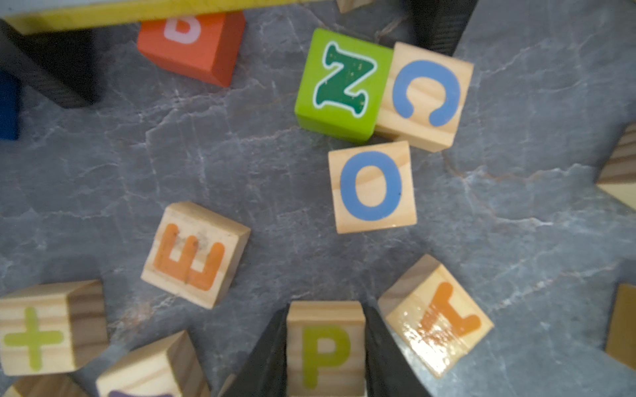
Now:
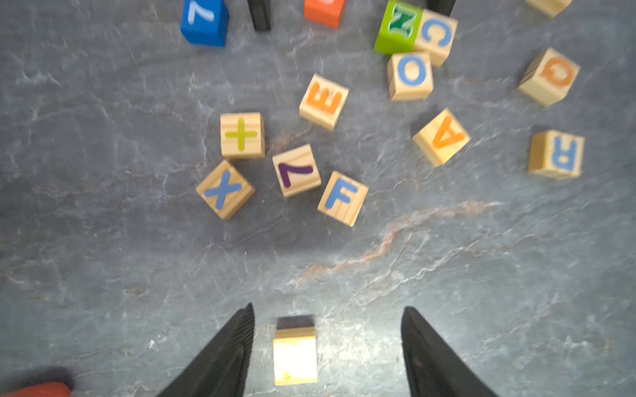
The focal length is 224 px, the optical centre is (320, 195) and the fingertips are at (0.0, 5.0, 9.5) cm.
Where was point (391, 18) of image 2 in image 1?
[319, 77]
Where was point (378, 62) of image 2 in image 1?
[311, 151]
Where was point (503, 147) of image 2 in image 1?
[559, 306]
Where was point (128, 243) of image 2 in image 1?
out of view
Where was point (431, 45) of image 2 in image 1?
[413, 124]
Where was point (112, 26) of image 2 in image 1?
out of view
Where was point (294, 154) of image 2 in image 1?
[136, 375]
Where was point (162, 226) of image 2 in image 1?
out of view
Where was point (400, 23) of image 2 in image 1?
[340, 86]
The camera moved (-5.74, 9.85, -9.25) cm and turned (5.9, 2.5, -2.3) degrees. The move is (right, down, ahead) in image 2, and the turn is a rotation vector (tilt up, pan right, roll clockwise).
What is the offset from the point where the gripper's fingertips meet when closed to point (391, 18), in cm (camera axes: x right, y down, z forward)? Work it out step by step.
Match in image 1: (319, 77)
Lens distortion: small, but non-square pixels can throw off triangulation
Depth by eye ~ 17.3 cm
Right of the camera ~ 5.5 cm
Down from the camera ~ -12.9 cm
From the fingertips = (right, down, depth) - fingertips = (5.5, -12.9, 17.3) - (0.0, 5.0, 9.5) = (5.5, -17.9, 7.8) cm
Between the fingers? no
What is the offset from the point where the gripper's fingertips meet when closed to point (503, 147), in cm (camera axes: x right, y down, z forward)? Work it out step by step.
Match in image 1: (559, 306)
Lens distortion: small
Corrected for the turn = (559, 306) rotated by (-5.9, -2.5, 2.3) degrees = (547, 340)
Disparity in y = 340 - 147 = 193 px
Pixels from centre = 340 - 195 = 145 px
Depth = (focal length * move down - pixels from centre * move ahead) / disparity = (224 * 9.85 - 145 * (-9.25)) / 193 = (2206.4 - (-1341.25)) / 193 = 3547.65 / 193 = 18.4 cm
Right of the camera ~ 15.2 cm
Down from the camera ~ -3.8 cm
From the fingertips = (right, down, depth) - fingertips = (15.2, -3.8, 18.4) - (0.0, 5.0, 9.5) = (15.2, -8.8, 8.9) cm
Between the fingers? no
